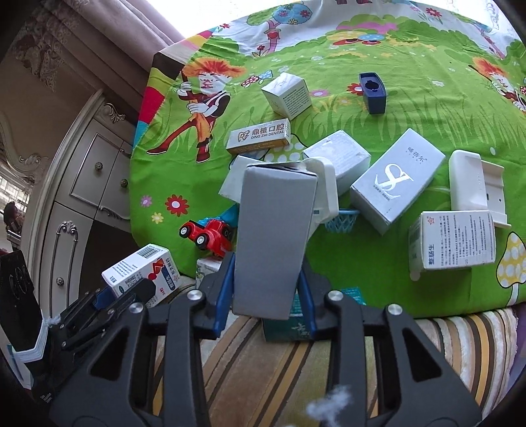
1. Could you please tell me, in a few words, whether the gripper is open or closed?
Partly open, around a carton
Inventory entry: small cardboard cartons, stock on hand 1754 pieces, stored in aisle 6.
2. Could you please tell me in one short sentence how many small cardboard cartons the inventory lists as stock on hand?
The inventory lists 1754 pieces on hand.
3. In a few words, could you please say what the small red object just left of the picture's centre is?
A red toy vehicle
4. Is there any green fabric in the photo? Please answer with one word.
Yes
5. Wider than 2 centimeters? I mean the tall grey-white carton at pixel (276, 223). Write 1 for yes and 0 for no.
1
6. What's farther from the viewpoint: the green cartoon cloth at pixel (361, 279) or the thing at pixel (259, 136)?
the thing at pixel (259, 136)
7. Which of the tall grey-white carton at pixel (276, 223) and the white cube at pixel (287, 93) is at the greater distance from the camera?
the white cube
